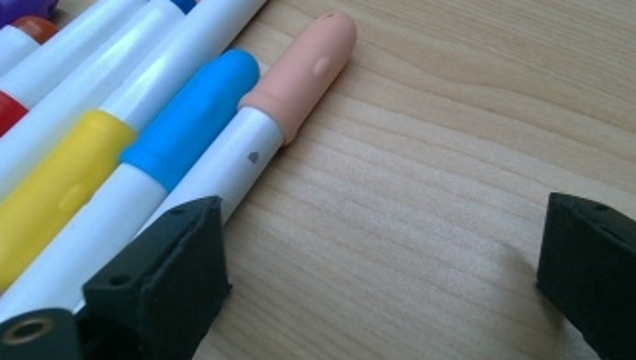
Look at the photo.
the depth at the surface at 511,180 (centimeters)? Somewhere near 11.2 centimeters.
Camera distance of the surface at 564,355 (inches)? It's 3.5 inches away.
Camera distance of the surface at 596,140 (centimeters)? It's 11.7 centimeters away.
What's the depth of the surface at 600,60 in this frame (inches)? It's 5.2 inches away.
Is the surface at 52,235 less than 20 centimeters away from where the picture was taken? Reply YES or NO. YES
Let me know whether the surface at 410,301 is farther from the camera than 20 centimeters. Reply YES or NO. NO
